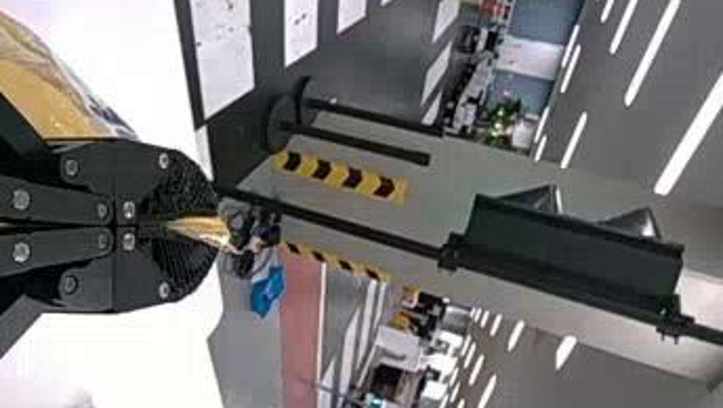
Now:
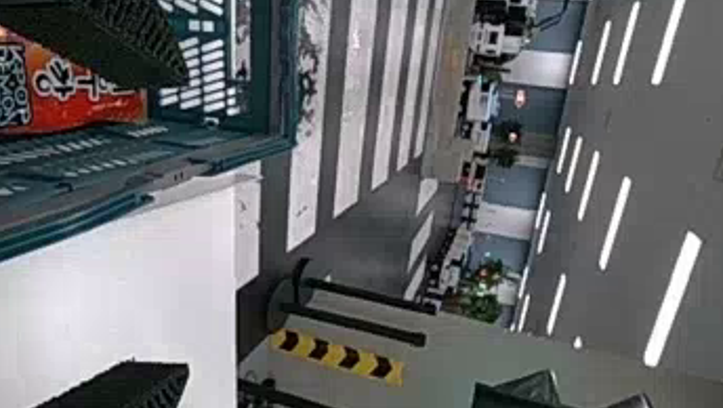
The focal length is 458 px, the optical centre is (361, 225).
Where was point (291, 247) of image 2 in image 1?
[289, 61]
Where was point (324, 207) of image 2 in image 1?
[326, 19]
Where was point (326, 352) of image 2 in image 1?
[329, 172]
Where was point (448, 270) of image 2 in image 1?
[464, 108]
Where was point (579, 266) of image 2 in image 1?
[603, 102]
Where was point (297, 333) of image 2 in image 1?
[299, 154]
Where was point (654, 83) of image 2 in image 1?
out of view
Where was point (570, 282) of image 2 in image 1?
[591, 120]
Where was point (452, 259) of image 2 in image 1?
[469, 96]
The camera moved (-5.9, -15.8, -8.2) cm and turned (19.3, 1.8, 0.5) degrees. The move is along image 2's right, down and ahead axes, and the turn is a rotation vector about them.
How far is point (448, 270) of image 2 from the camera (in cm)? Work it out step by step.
Match in image 1: (464, 108)
Lens distortion: small
Corrected for the turn = (464, 108) rotated by (-19.3, -1.8, -0.5) degrees = (446, 264)
Shift in y = 264 - 270 = -6 px, too small to triangulate
Estimated depth ≈ 1022.9 cm
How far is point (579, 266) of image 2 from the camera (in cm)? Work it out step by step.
Match in image 1: (603, 102)
Lens distortion: small
Corrected for the turn = (603, 102) rotated by (-19.3, -1.8, -0.5) degrees = (577, 258)
Shift in y = 258 - 266 = -8 px, too small to triangulate
Estimated depth ≈ 744.0 cm
